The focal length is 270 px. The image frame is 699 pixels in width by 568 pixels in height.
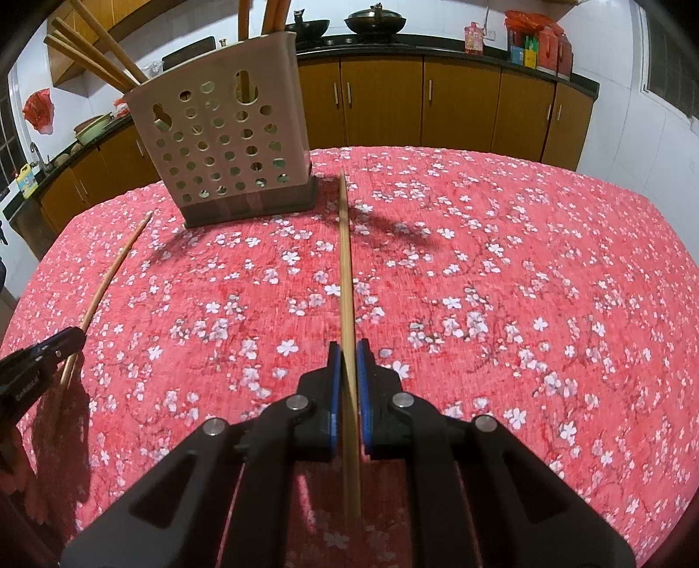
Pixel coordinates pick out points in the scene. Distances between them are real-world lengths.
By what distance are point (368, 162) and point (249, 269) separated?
17.4cm

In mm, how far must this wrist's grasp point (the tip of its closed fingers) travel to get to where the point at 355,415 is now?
30

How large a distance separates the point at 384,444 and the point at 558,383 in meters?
0.110

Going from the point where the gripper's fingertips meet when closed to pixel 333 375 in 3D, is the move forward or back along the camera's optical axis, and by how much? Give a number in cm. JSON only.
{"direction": "back", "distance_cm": 3.5}

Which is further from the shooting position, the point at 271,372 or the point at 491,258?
the point at 491,258

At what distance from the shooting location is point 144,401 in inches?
4.49

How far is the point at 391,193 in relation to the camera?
0.223 metres

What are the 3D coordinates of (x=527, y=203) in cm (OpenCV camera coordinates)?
(17.5, -8.0, 21.2)

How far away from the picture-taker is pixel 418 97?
1.017 m

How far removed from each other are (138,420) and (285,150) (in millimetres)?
205

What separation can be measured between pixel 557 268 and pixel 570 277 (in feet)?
0.042

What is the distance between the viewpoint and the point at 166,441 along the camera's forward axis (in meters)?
0.100

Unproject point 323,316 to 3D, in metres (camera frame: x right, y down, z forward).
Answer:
(-0.014, 0.018, 0.147)

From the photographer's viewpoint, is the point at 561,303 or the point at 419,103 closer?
the point at 561,303

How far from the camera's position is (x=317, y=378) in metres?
0.093

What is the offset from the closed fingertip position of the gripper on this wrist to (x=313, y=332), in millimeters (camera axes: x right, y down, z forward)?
(-20, -11, 12)

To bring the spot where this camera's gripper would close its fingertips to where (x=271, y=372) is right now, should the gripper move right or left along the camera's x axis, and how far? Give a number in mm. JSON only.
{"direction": "left", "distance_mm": 40}

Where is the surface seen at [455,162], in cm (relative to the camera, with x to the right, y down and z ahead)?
(12.2, -14.0, 26.6)

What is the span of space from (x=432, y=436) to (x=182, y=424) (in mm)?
124

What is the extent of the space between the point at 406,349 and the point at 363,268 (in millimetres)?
60

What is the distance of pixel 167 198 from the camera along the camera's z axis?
26.9 cm

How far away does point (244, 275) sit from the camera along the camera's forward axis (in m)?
0.173

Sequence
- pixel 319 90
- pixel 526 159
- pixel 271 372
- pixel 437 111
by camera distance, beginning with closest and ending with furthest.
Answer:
pixel 271 372
pixel 319 90
pixel 437 111
pixel 526 159

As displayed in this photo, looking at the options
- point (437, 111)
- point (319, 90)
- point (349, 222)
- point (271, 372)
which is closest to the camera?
point (271, 372)

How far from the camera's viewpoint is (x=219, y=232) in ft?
0.684

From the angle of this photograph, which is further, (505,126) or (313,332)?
(505,126)

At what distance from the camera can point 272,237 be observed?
0.645 ft
